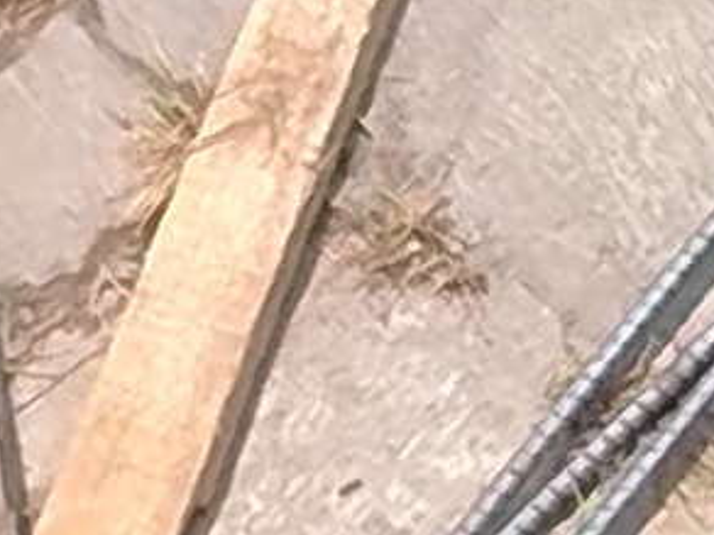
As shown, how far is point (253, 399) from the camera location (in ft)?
2.160

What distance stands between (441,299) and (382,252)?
0.035 m

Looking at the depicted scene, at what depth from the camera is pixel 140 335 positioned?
0.654 m

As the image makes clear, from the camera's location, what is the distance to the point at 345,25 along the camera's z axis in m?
0.698

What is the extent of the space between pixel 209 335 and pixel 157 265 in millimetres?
41

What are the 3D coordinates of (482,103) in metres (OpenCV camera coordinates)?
(0.058, -0.075, 0.709)

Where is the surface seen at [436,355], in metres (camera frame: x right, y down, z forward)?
(0.034, 0.038, 0.663)

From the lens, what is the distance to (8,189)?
0.725 m

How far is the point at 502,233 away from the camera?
68.3 centimetres

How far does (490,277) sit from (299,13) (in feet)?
0.483

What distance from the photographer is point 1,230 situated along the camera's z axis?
716mm

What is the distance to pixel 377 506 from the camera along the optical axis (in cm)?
64.0

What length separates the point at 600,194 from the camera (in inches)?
26.92

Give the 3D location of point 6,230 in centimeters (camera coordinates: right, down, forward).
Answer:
(-15.3, -1.6, 71.5)

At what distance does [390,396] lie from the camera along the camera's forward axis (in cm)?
65.8
